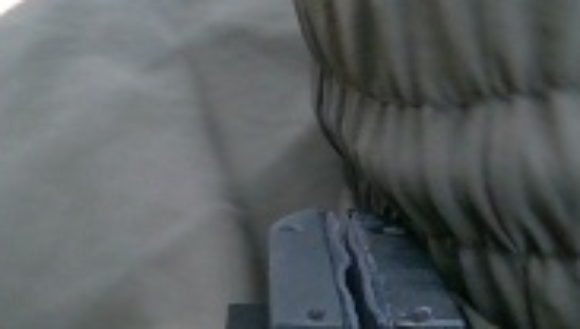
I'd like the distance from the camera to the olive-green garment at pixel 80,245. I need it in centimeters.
15.1 centimeters
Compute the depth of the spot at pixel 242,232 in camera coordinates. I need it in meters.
0.165 meters
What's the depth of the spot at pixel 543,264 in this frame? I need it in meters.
0.098 meters
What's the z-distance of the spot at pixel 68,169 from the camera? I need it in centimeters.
16.3 centimeters
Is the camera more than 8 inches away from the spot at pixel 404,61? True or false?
False
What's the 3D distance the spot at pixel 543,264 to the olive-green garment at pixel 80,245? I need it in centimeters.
9.8 centimeters
